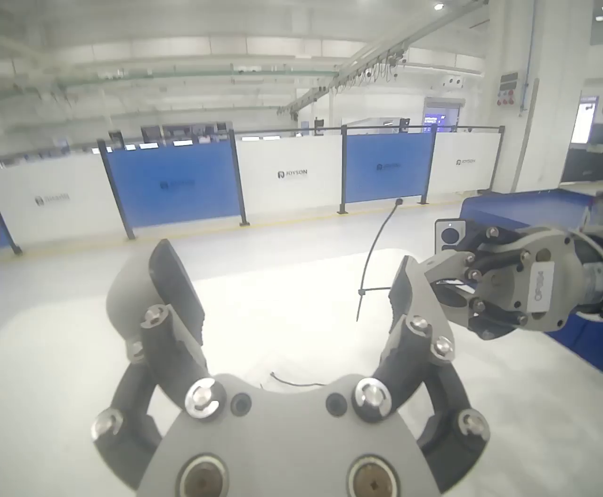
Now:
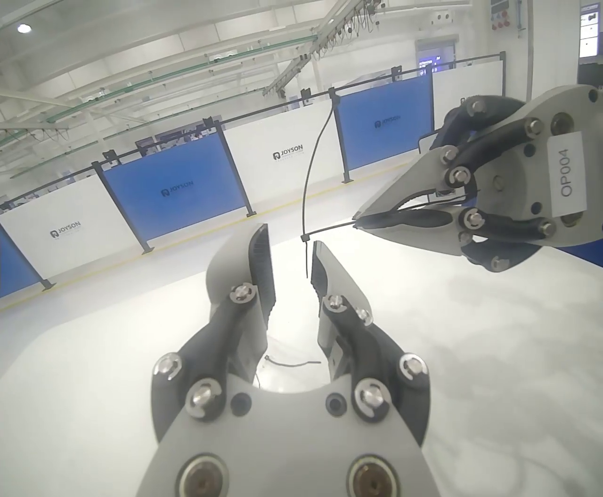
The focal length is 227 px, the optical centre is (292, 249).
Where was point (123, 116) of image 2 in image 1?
[136, 100]
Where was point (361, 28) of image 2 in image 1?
[380, 75]
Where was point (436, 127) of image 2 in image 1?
[430, 179]
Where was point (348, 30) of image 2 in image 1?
[368, 74]
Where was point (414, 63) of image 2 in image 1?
[420, 118]
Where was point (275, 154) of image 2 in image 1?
[280, 173]
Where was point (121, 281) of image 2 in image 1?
[98, 265]
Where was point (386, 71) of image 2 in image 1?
[393, 120]
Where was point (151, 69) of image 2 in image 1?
[176, 64]
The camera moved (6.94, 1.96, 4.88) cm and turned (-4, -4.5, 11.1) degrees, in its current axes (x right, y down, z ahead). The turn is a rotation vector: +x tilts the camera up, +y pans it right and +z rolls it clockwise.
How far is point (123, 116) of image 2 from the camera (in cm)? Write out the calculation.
Same point in image 1: (136, 100)
Lens distortion: too large to triangulate
Depth by eye ≈ 407.5 cm
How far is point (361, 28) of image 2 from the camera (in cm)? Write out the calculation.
Same point in image 1: (380, 75)
Lens distortion: too large to triangulate
Depth by eye ≈ 370.8 cm
